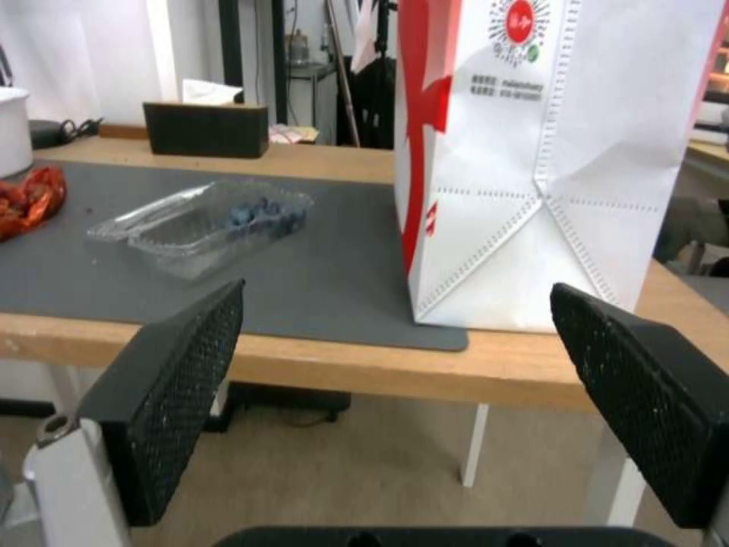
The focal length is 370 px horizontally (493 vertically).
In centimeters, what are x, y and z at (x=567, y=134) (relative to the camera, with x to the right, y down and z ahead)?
(16.0, -8.5, 28.6)

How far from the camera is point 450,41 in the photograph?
10.29 inches

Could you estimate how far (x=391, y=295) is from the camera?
0.381 m

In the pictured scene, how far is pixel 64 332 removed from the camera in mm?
312

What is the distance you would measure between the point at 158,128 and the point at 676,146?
834 mm

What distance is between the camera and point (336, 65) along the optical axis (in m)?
2.648

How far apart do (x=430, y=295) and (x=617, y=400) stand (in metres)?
0.236

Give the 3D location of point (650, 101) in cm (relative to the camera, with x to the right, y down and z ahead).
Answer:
(21.5, -10.0, 27.2)

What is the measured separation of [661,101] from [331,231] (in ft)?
1.177

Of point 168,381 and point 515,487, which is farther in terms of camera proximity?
point 515,487

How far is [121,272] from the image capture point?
38.9 cm

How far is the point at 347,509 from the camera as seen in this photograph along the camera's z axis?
3.642ft

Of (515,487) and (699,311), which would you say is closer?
(699,311)

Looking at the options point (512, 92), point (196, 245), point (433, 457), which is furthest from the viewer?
point (433, 457)

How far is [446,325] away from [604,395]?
242 mm

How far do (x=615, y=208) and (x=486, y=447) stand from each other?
1.180 meters

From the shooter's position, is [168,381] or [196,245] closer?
[168,381]

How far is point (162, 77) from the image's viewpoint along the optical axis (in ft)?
2.808

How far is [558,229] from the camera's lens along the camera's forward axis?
31.2cm

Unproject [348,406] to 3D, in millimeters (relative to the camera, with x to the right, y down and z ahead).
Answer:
(-60, 360, 1386)

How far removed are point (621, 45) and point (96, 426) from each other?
0.340 meters

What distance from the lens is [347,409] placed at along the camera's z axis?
140.7cm

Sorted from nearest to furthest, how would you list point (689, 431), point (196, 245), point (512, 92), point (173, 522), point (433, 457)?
point (689, 431) → point (512, 92) → point (196, 245) → point (173, 522) → point (433, 457)
